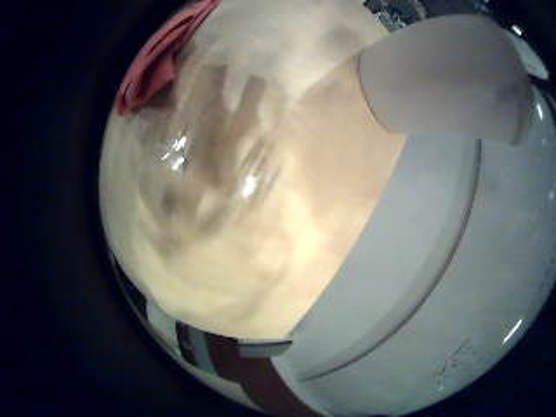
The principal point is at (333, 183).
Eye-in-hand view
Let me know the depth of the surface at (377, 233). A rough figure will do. The surface at (377, 233) sits about 64 cm away.
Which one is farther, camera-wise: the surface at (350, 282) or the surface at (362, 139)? Farther: the surface at (350, 282)
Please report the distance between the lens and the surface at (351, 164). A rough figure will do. Roughly 18 cm from the viewpoint.
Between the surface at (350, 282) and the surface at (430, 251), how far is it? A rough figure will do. It comes to 45 cm.
